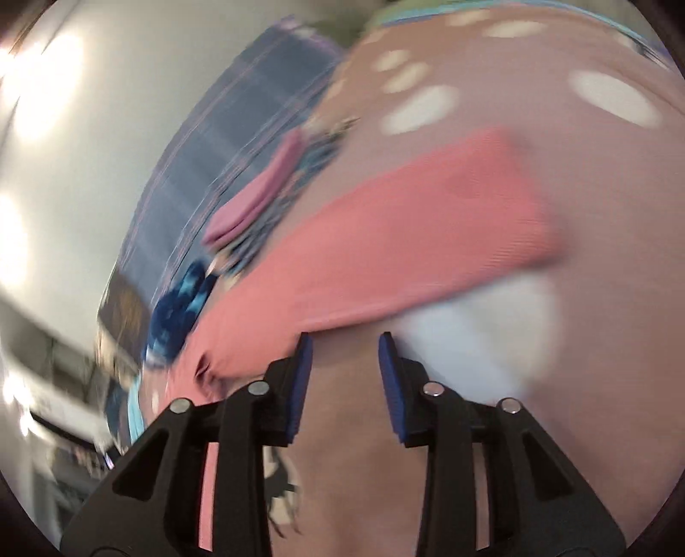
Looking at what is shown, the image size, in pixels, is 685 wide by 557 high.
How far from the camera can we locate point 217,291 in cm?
44.3

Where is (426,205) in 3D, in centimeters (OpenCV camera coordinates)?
(5.0, -3.9, 14.9)

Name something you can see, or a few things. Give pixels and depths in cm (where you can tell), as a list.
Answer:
- shirt (407, 232): 15.2 cm
- bedspread (600, 214)

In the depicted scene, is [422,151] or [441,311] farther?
[422,151]

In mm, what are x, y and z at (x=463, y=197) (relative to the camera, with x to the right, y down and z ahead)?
(65, -40, 128)

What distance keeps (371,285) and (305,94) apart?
3.228ft

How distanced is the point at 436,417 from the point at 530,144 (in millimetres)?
150

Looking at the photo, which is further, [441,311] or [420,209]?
[420,209]

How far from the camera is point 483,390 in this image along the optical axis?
0.09m

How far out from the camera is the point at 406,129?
0.652ft

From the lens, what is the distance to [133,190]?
3.157 ft

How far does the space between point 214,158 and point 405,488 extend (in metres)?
1.13

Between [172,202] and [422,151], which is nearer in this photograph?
[422,151]

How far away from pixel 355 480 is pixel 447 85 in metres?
0.31

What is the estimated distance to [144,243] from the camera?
1002 millimetres

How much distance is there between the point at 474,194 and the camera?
125mm

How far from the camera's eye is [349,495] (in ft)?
0.36

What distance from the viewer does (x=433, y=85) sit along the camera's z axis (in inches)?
8.03
